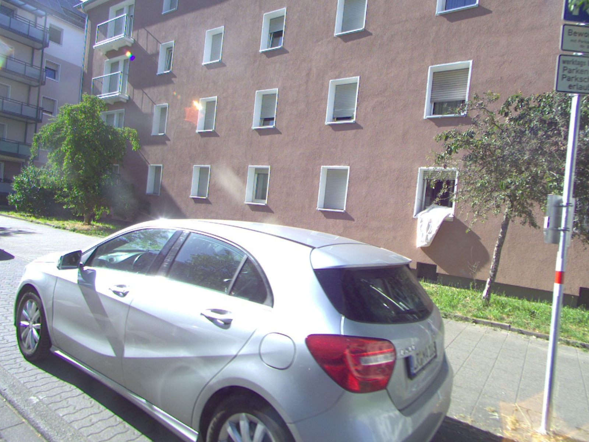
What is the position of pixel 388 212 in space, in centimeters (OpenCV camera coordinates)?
(279, -25, 1068)

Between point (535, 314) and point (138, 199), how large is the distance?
53.8 feet

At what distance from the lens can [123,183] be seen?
17453mm

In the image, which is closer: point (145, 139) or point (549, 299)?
point (549, 299)

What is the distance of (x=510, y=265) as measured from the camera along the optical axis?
870cm

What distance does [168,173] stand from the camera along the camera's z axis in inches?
672

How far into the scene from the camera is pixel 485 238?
9064 millimetres

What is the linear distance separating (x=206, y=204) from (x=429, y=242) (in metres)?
9.33

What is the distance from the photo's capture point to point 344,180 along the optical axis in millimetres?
11989

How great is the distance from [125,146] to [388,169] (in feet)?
47.4

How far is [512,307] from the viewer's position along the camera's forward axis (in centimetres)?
721

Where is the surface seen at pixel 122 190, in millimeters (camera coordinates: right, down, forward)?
(-7899, -1320, 17191)

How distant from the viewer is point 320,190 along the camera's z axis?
1218 centimetres

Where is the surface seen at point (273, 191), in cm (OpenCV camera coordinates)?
(-76, -103, 1334)

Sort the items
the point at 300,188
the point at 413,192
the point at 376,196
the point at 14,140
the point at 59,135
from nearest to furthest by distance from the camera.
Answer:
the point at 413,192 < the point at 376,196 < the point at 300,188 < the point at 59,135 < the point at 14,140

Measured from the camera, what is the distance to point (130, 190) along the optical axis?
716 inches

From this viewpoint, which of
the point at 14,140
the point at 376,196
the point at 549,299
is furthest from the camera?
the point at 14,140

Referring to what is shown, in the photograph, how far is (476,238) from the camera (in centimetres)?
917

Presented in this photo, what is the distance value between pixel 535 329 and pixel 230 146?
473 inches

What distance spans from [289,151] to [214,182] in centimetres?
396

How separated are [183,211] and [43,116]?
22.4 metres

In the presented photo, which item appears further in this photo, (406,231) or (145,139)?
(145,139)

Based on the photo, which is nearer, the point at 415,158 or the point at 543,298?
the point at 543,298
